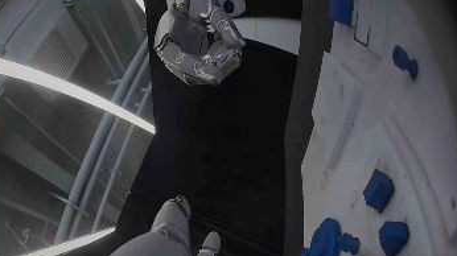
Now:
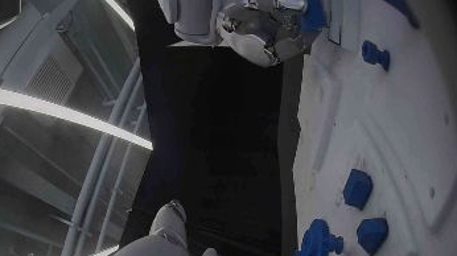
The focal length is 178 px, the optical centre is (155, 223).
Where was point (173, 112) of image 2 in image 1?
[179, 97]
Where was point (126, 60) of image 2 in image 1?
[133, 39]
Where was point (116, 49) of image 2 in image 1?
[124, 28]
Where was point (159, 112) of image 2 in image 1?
[164, 96]
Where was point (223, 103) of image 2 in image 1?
[230, 93]
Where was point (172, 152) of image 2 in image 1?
[175, 138]
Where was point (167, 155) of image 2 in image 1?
[169, 140]
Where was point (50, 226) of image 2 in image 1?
[47, 202]
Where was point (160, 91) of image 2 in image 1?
[166, 74]
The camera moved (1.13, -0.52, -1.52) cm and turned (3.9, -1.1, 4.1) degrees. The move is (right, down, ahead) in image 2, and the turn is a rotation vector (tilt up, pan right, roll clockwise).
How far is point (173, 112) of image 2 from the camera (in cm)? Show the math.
In image 1: (179, 97)
Lens distortion: too large to triangulate
Depth ~ 147.0 cm
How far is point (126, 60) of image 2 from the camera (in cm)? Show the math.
In image 1: (133, 39)
Lens distortion: too large to triangulate
Depth ~ 246.9 cm
